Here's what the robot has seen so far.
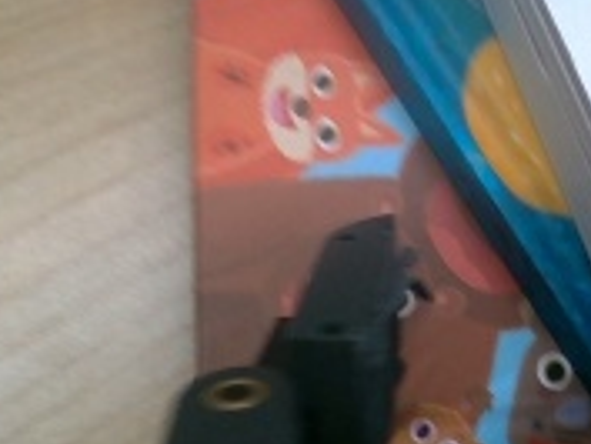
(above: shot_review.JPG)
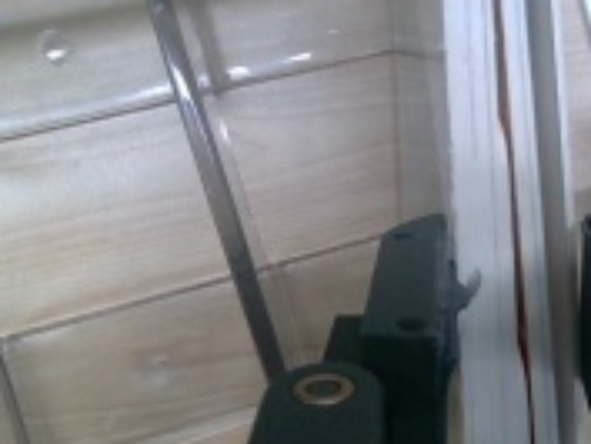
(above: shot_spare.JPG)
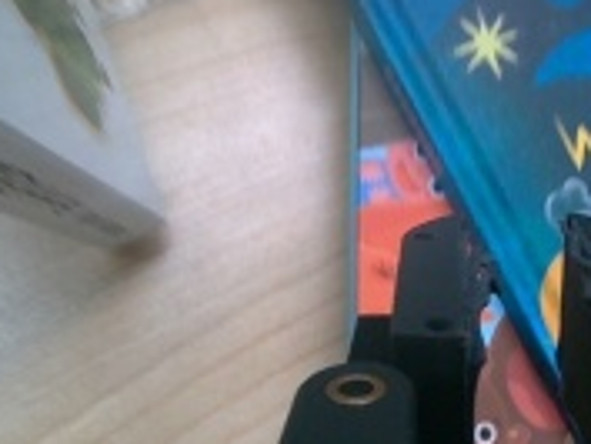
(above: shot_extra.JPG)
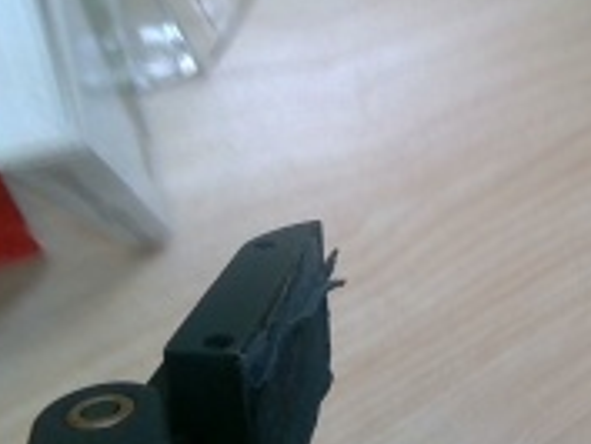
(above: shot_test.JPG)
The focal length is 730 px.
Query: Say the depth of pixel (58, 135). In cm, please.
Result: 13.2 centimetres
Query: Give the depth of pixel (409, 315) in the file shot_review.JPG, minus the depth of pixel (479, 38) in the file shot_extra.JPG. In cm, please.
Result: -6.4 centimetres
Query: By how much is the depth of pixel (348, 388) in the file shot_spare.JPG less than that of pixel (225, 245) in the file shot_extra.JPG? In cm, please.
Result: 11.2 centimetres
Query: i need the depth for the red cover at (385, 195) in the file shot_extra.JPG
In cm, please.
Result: 17.3 centimetres
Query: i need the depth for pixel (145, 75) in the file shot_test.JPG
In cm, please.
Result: 27.7 centimetres
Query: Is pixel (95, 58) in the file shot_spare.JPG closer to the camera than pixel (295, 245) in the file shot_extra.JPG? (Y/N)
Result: N
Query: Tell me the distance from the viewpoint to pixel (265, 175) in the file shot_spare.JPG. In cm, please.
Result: 23.3 centimetres
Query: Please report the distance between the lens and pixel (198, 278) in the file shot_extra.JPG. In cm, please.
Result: 18.3 centimetres
